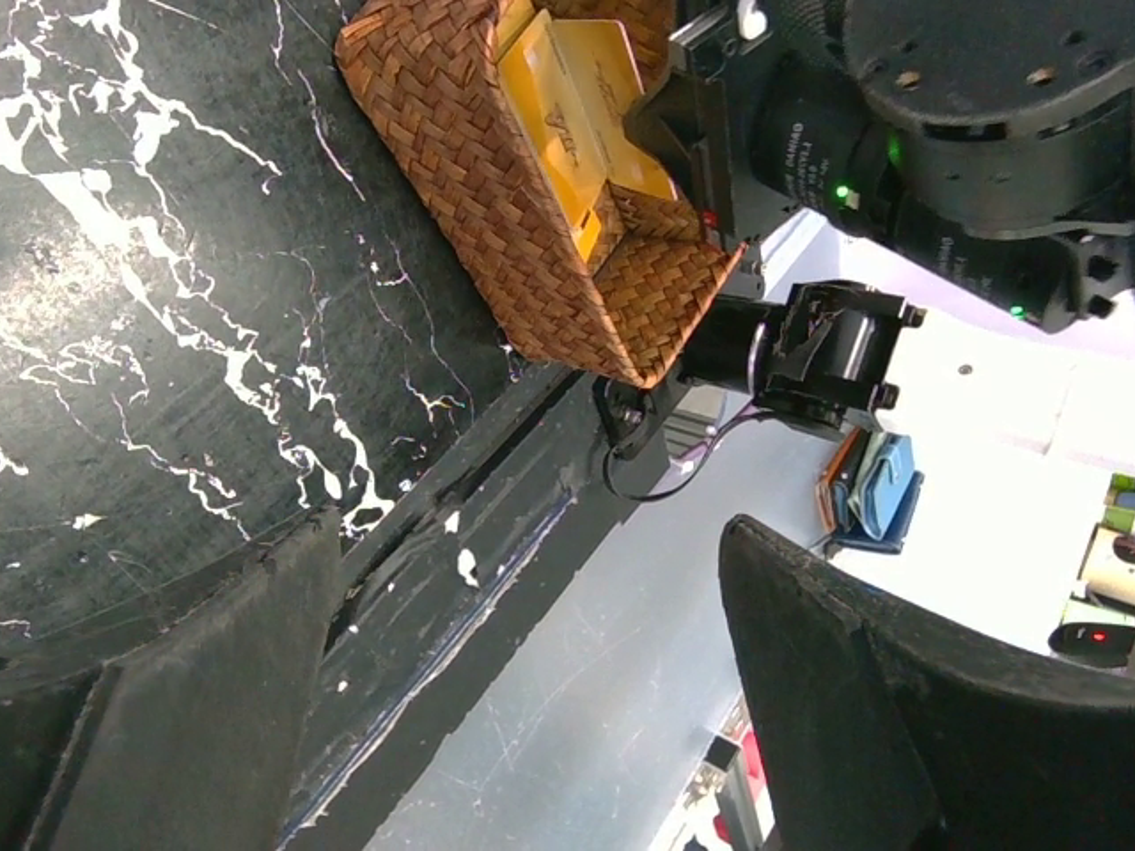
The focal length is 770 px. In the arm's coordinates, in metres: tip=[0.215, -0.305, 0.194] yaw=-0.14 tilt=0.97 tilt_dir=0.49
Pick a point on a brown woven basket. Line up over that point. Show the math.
Brown woven basket: pixel (600, 314)
Going straight down, the gripper lands at: (127, 360)
Error right in the picture ≈ 0.164 m
Error up in the picture ≈ -0.001 m
Picture right, in the arm's axes = (cos(yaw), sin(yaw)) = (cos(-0.14), sin(-0.14)) = (0.990, -0.140)
Picture up, in the arm's axes = (-sin(yaw), cos(yaw)) = (0.140, 0.990)
Move = error right × picture right + error up × picture up = 0.164 × (0.990, -0.140) + (-0.001) × (0.140, 0.990) = (0.162, -0.024) m
Target = tip + move = (0.215, -0.305) + (0.162, -0.024) = (0.377, -0.329) m
Length of the move = √(0.162² + (-0.024)²) = 0.164 m
Already lined up (within 0.02 m)? 0.164 ≥ 0.02, so no
